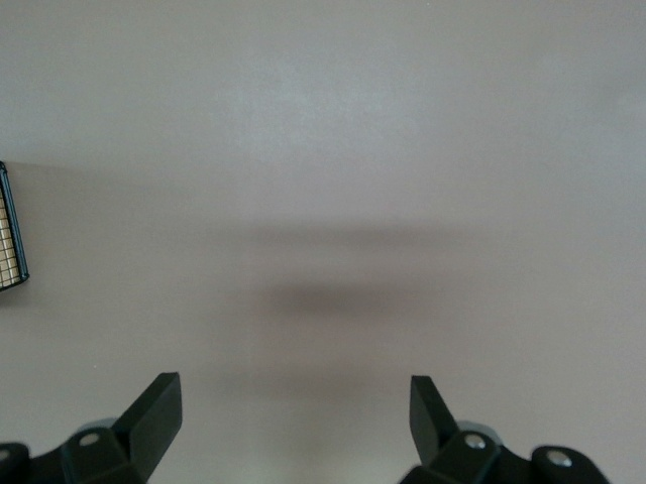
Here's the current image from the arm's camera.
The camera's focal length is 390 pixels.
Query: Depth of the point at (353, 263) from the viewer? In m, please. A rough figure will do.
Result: 0.51m
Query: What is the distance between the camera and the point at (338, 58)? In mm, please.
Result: 461mm
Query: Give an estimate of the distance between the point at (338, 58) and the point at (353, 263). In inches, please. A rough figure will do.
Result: 10in
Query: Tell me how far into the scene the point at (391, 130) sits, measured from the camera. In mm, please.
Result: 479mm
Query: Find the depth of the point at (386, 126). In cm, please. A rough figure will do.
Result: 48cm
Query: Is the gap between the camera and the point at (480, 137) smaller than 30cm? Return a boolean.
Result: False
